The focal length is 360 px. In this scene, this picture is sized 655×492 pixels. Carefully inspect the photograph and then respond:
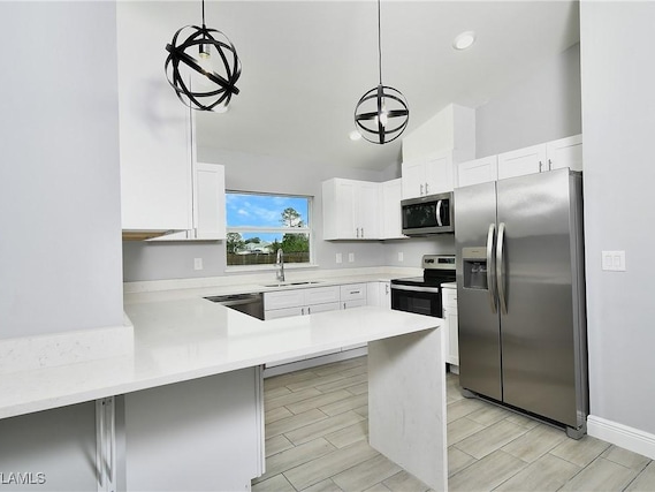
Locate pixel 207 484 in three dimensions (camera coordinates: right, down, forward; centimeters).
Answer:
(-51, 102, 154)

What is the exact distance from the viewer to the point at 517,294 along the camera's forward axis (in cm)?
249

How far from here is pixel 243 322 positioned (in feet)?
5.96

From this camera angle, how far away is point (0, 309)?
3.76 feet

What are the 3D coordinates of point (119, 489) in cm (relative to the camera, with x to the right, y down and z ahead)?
(-79, 92, 138)

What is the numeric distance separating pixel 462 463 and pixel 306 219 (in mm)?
3212

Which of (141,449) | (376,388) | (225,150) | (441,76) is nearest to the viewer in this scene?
(141,449)

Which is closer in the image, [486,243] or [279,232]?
[486,243]

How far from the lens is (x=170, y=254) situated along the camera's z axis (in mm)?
3626

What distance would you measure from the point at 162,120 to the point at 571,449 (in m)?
2.85

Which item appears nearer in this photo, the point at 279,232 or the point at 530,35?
the point at 530,35

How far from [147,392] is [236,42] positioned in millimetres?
2379

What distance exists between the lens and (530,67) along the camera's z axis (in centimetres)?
330

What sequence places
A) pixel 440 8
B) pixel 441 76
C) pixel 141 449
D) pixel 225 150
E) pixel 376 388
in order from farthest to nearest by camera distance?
pixel 225 150 → pixel 441 76 → pixel 440 8 → pixel 376 388 → pixel 141 449

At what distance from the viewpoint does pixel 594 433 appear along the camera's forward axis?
2.24 meters

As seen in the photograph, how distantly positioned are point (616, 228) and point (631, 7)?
1.31 m

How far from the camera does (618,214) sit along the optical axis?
2.16 meters

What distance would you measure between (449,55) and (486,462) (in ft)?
9.87

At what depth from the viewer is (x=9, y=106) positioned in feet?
3.80

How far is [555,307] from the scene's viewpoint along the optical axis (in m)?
2.30

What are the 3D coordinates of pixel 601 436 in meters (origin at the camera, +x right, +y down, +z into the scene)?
(1.70, 1.18, 2.21)

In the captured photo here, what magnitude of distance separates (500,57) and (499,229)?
1668mm

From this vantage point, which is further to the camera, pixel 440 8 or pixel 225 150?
pixel 225 150
